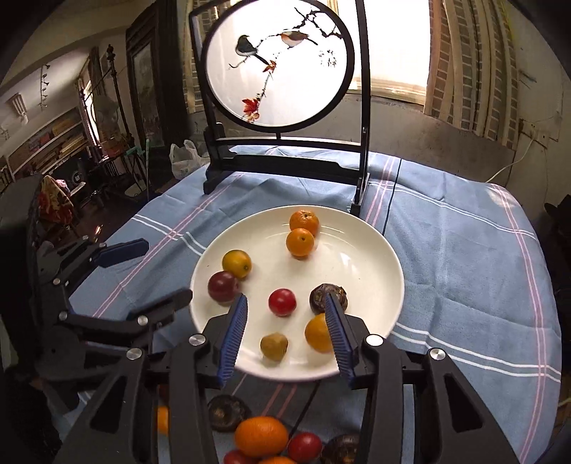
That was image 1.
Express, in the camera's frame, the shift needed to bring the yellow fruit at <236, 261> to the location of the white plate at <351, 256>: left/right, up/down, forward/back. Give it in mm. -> 150 to the right, 4 up, 27 forward
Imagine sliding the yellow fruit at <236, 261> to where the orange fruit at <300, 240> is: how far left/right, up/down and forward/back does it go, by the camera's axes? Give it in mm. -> 79 to the right, 26 up, 22 forward
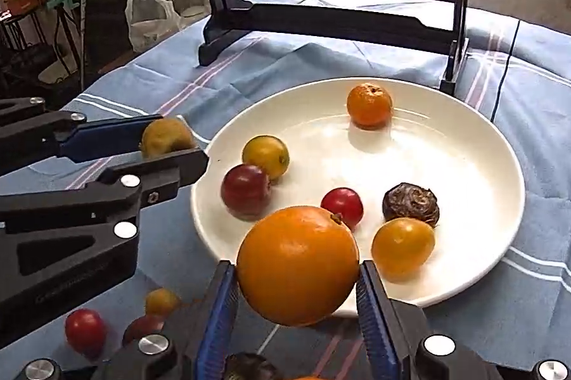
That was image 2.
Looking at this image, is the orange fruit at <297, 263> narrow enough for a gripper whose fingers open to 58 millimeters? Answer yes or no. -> yes
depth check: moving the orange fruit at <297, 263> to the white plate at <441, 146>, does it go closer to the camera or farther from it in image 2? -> farther
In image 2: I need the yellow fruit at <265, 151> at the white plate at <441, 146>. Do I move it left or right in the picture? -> right
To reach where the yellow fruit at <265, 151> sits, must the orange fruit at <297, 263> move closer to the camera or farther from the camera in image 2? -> farther
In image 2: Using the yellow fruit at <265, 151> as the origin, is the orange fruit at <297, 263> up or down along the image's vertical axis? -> down
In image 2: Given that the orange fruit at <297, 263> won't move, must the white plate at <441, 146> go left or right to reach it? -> left
